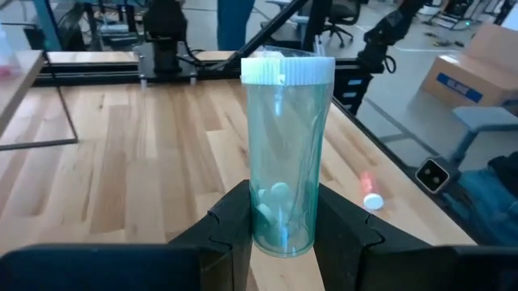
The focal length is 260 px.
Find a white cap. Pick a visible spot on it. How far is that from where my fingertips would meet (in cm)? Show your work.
Where the fingertips would meet: at (285, 193), depth ≈ 11.0 cm
White cap: at (290, 71), depth ≈ 7.3 cm
Ahead = object depth - fingertip depth = 7.3 - 11.0 = -3.7 cm
Right of the fingertips ≈ -0.2 cm
Down from the fingertips ≈ -4.0 cm
Straight-line distance = √(ahead² + right² + down²) = √((-3.7)² + (-0.2)² + (-4.0)²) = 5.5 cm
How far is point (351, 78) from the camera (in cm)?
79.4
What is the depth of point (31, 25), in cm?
158.7
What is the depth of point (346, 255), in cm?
6.9
